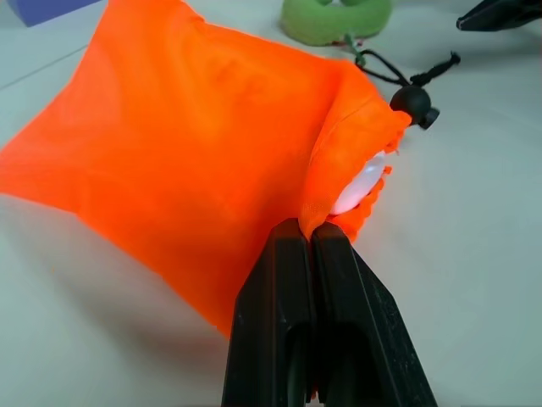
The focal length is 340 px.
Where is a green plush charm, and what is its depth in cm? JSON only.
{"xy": [317, 23], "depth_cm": 22.9}
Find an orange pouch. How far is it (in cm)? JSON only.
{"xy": [195, 89], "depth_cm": 16.0}
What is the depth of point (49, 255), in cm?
15.0
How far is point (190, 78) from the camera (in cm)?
16.2
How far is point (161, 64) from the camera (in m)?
0.166
